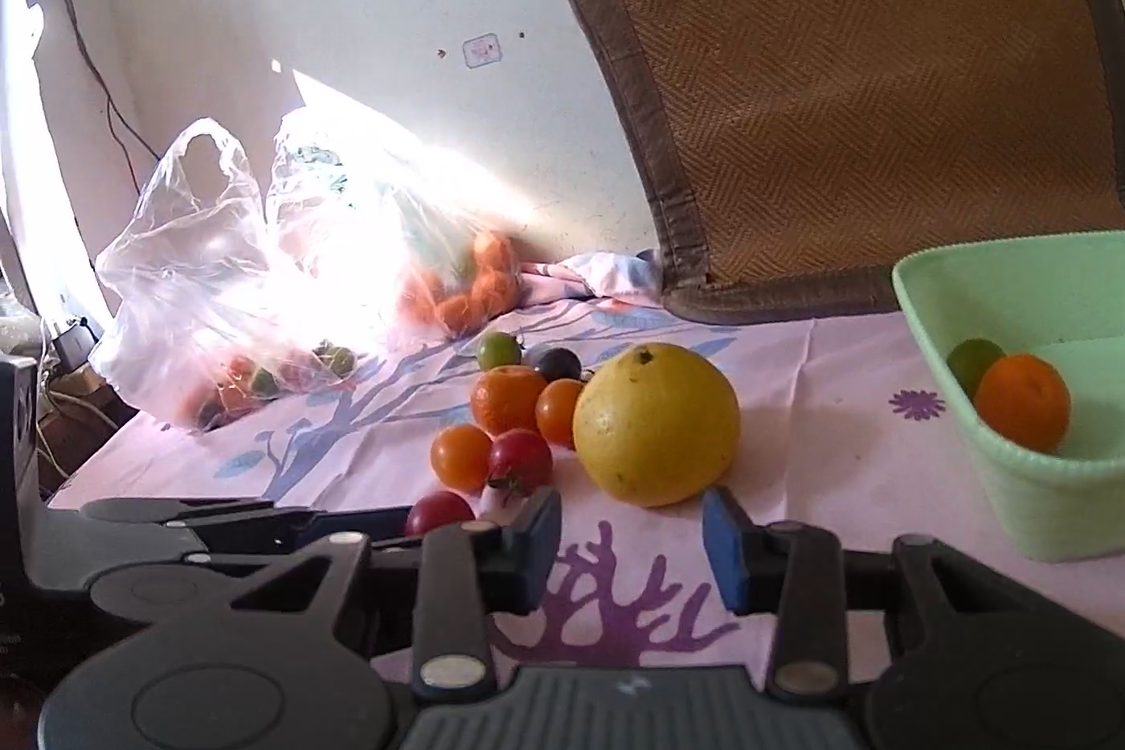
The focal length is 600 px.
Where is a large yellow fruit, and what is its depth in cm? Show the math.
Pixel: (658, 418)
Opposite edges: (582, 462), (731, 387)
Apparent span = √((731 - 582)² + (462 - 387)²) = 167 px
True span ≈ 6.2 cm
Distance = focal length · true span / apparent span = 600 · 6.2 / 167 = 22.3 cm
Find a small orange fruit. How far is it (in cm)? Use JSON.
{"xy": [1024, 399], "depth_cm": 17.2}
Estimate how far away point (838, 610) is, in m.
0.069
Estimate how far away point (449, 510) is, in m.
0.215
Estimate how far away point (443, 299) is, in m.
0.471
